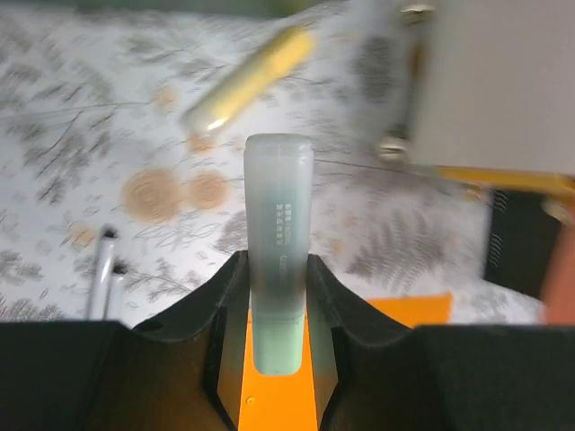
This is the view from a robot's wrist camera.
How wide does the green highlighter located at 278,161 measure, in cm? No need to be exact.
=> 2 centimetres
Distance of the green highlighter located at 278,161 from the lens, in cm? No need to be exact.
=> 12 centimetres
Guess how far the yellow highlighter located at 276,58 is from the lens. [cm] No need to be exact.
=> 26 centimetres
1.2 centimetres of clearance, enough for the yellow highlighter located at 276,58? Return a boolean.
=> false
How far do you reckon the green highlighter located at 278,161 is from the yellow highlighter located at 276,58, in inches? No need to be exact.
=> 7 inches
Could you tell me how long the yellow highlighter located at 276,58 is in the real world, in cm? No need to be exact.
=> 12 centimetres
